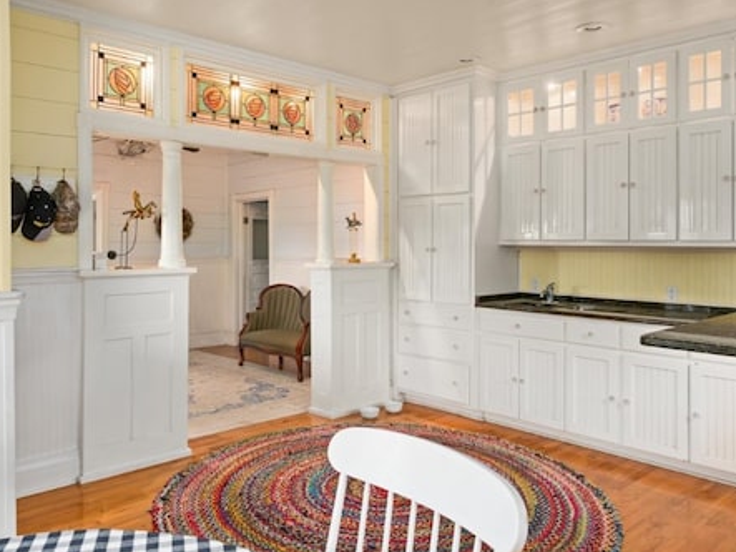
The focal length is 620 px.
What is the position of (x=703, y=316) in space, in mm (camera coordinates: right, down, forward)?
(2194, 265, 4152)

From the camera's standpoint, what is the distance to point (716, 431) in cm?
361

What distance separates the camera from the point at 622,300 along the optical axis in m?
4.69

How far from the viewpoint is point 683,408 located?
3740mm

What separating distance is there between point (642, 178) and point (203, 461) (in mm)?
3369

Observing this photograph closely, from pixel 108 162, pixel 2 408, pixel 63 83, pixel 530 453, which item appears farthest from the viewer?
pixel 108 162

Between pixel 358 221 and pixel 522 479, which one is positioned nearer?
pixel 522 479

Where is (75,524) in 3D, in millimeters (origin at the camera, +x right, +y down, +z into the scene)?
(-1423, 1207, 2999)

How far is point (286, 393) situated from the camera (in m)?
5.59

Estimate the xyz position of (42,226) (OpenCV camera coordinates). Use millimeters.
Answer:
(-1767, -266, 3320)

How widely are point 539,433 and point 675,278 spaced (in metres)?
1.44

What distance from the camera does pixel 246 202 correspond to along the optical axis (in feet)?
26.8

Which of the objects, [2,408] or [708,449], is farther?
[708,449]

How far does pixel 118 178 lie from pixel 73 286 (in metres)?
4.12

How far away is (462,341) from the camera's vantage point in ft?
16.0

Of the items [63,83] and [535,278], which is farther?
[535,278]

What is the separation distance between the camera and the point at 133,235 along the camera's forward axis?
7325 millimetres

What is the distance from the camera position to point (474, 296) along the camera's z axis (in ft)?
15.8

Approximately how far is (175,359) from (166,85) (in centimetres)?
172

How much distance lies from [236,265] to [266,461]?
4683 millimetres

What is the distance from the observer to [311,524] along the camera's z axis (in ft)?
9.91

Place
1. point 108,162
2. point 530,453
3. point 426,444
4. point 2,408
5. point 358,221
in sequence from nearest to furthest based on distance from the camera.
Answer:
1. point 426,444
2. point 2,408
3. point 530,453
4. point 358,221
5. point 108,162

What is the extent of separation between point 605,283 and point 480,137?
1464mm
